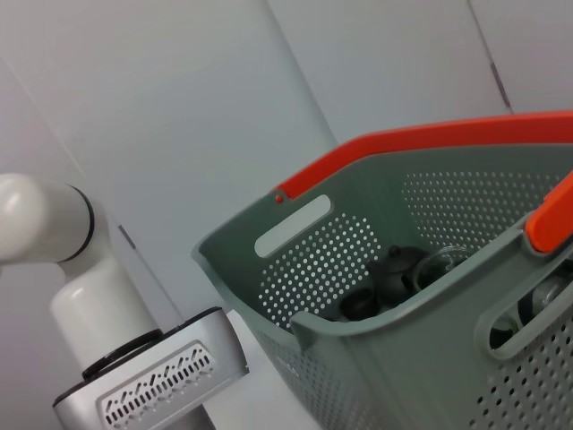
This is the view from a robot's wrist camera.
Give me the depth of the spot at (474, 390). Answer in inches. Approximately 12.3 in.
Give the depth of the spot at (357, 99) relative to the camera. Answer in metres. Approximately 0.750 m.
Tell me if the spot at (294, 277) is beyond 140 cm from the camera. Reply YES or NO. NO.
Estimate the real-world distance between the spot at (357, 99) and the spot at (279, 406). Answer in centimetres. Approximately 41.4 cm.
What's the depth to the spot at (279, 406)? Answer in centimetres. Approximately 58.1 cm.
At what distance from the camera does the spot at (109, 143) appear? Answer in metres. Approximately 0.778 m.
